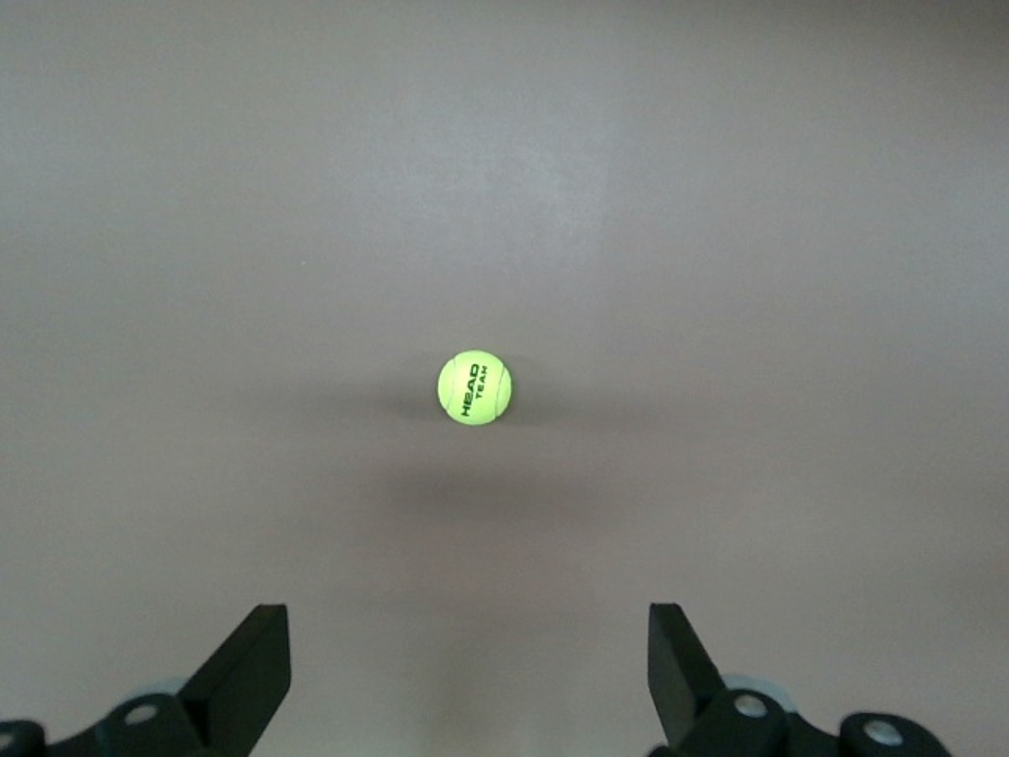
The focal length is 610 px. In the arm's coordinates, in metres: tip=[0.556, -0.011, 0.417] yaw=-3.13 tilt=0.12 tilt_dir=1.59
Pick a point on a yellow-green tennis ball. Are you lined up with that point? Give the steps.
Yellow-green tennis ball: pixel (475, 382)
Going straight down, the gripper lands at: (496, 365)
Error right in the picture: about -0.019 m
Error up in the picture: about -0.012 m
Picture right, in the arm's axes = (cos(yaw), sin(yaw)) = (cos(-3.13), sin(-3.13)) = (-1.000, -0.012)
Picture up, in the arm's axes = (-sin(yaw), cos(yaw)) = (0.012, -1.000)
Move = error right * picture right + error up * picture up = -0.019 * (-1.000, -0.012) + (-0.012) * (0.012, -1.000) = (0.019, 0.012) m
New position = tip + move = (0.556, -0.011) + (0.019, 0.012) = (0.575, 0.001) m
Length of the move = sqrt(0.019^2 + 0.012^2) = 0.022 m
Lined up (within 0.02 m)? 0.022 >= 0.02, so no
